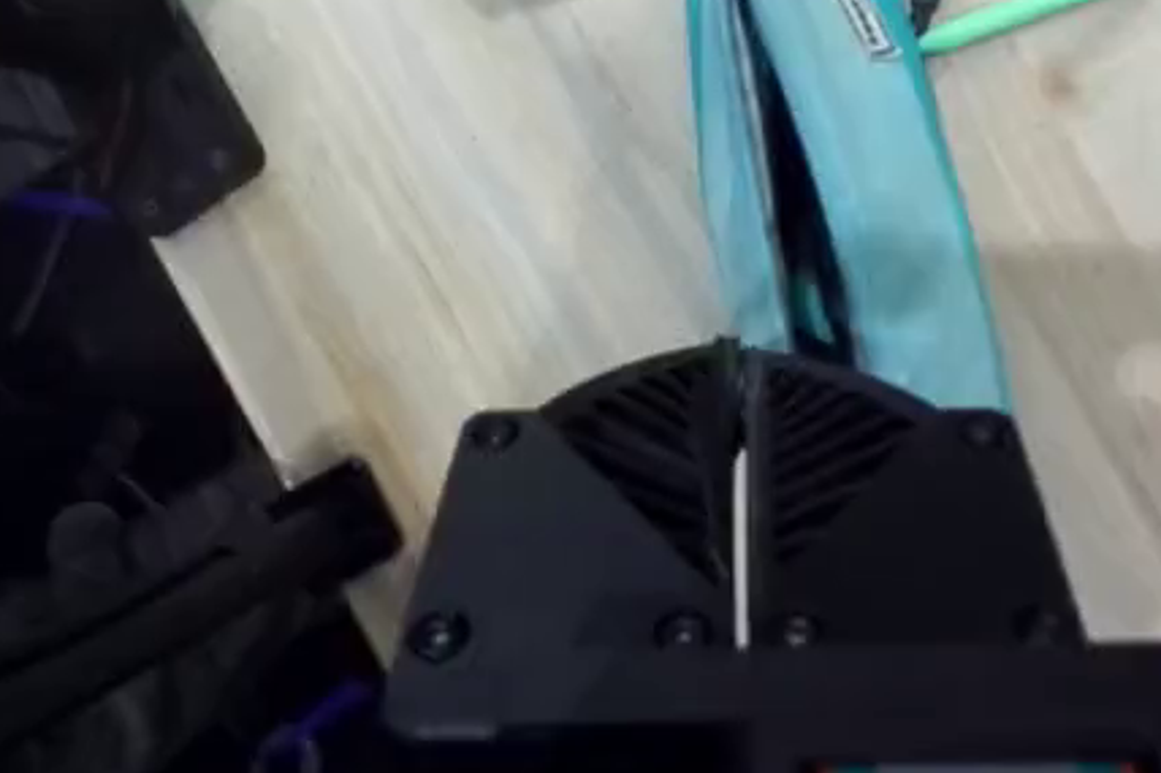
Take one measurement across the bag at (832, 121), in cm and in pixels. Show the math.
Actual size ~ 8.6 cm
Opposite edges: (698, 172), (929, 85)
Size in the image = sqrt((929 - 698)**2 + (172 - 85)**2) = 247 px
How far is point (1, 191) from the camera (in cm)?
151.1
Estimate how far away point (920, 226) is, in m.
0.314
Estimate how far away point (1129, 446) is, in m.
0.368
